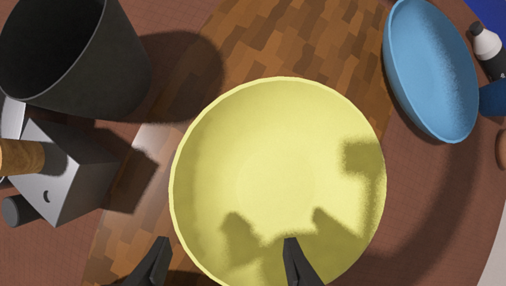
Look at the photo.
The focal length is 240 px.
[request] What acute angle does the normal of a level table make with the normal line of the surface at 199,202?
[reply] 49 degrees.
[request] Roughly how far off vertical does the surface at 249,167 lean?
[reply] 90 degrees.
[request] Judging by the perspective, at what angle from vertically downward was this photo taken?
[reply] 9 degrees.
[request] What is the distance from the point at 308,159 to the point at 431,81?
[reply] 8.6 in.
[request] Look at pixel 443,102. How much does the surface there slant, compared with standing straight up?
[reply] 59 degrees.
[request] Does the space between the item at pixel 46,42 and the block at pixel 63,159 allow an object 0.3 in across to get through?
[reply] Yes.
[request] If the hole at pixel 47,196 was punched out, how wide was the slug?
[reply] 0.4 in.
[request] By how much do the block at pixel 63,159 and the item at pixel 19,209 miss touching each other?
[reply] 1.4 in.
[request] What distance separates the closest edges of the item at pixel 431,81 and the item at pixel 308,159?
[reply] 2.1 in.
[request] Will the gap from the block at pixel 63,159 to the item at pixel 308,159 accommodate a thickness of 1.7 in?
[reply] Yes.
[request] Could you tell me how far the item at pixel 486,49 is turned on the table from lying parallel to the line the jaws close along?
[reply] 38 degrees.
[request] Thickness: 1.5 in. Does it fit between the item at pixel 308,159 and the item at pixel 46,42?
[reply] Yes.
